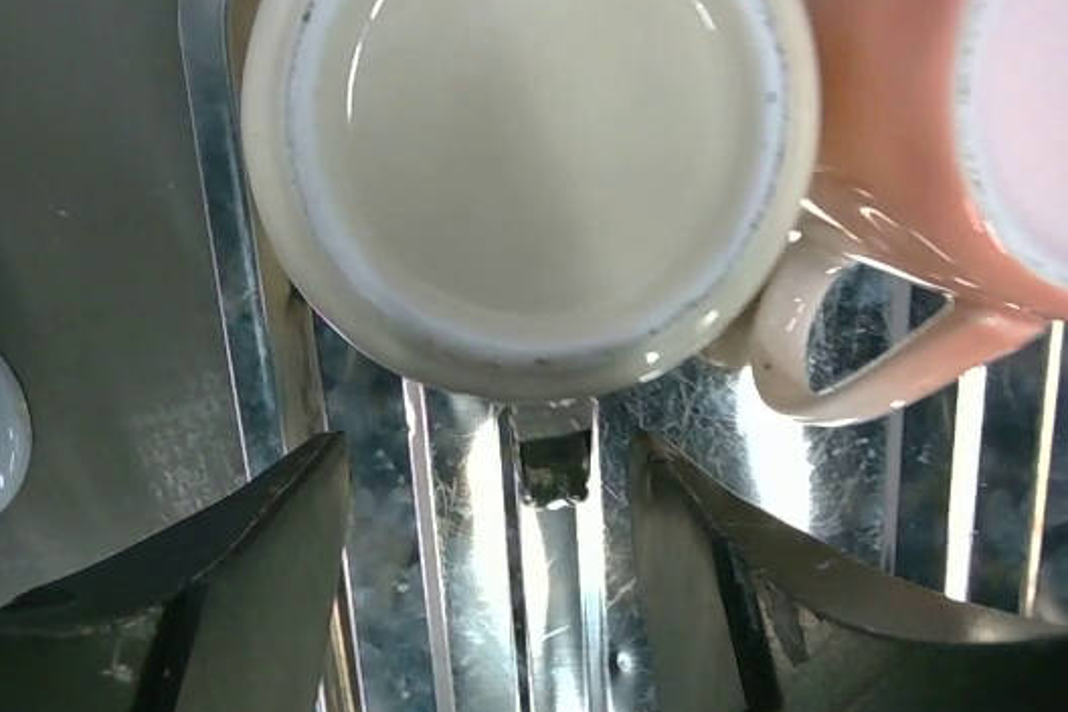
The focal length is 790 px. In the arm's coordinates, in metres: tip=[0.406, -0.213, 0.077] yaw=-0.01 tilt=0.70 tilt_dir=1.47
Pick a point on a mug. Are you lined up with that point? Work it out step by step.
Mug: at (530, 102)
Spot straight below the gripper: (470, 387)
Gap right in the image ≈ 0.004 m
Gap up in the image ≈ 0.060 m
Image right, in the arm's axes = (cos(yaw), sin(yaw)) = (cos(-0.01), sin(-0.01)) = (1.000, -0.010)
Image up, in the arm's axes = (-sin(yaw), cos(yaw)) = (0.010, 1.000)
Move = gap right × image right + gap up × image up = 0.004 × (1.000, -0.010) + 0.060 × (0.010, 1.000) = (0.005, 0.060) m
New position = tip + move = (0.406, -0.213) + (0.005, 0.060) = (0.411, -0.153) m
Distance to move = √(0.005² + 0.060²) = 0.060 m
Lined up (within 0.02 m)? 0.060 ≥ 0.02, so no
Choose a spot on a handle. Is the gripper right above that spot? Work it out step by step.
Handle: at (961, 338)
Spot straight below the gripper: (470, 387)
Gap right in the image ≈ 0.078 m
Gap up in the image ≈ 0.025 m
Image right, in the arm's axes = (cos(yaw), sin(yaw)) = (cos(-0.01), sin(-0.01)) = (1.000, -0.010)
Image up, in the arm's axes = (-sin(yaw), cos(yaw)) = (0.010, 1.000)
Move = gap right × image right + gap up × image up = 0.078 × (1.000, -0.010) + 0.025 × (0.010, 1.000) = (0.078, 0.024) m
New position = tip + move = (0.406, -0.213) + (0.078, 0.024) = (0.484, -0.189) m
Distance to move = √(0.078² + 0.024²) = 0.082 m
Lined up (within 0.02 m)? 0.082 ≥ 0.02, so no
